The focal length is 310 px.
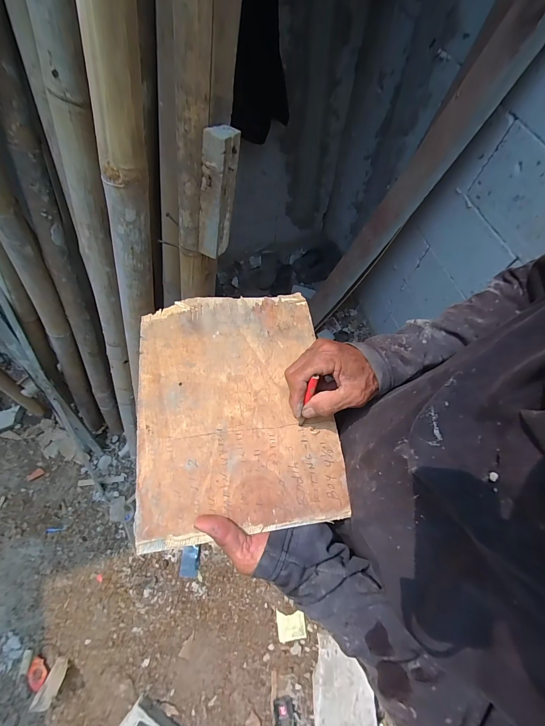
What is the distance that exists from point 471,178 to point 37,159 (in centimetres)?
105.7

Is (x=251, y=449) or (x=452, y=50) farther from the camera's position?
(x=452, y=50)

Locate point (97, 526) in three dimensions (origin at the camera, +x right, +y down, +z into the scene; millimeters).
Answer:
(-716, 669, 1272)

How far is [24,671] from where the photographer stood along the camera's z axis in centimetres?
110.0

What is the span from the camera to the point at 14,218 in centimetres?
64.0

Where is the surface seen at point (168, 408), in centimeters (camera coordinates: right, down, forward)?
(-12.8, 5.6, 38.3)

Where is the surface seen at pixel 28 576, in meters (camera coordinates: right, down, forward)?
(-0.949, 0.828, 1.207)

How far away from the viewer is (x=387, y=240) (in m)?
1.063

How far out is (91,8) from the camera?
307 millimetres

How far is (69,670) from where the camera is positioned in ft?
3.592

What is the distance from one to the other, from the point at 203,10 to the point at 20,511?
167.8cm

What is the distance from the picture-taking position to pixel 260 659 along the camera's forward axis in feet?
3.630

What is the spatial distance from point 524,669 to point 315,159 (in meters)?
1.751

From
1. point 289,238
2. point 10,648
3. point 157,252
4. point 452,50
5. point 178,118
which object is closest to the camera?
point 178,118

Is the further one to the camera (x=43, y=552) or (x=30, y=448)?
(x=30, y=448)

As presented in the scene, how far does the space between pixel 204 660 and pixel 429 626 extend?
1275mm

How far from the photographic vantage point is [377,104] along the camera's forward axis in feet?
3.759

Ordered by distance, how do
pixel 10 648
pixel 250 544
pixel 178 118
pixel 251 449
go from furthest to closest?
pixel 10 648 > pixel 178 118 > pixel 251 449 > pixel 250 544

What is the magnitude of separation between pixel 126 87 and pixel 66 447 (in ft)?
4.704

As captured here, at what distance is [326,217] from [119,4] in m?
1.519

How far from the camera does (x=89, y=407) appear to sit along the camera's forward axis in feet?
4.196

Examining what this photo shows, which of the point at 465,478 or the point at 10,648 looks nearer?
the point at 465,478

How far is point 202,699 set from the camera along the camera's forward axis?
108.4cm
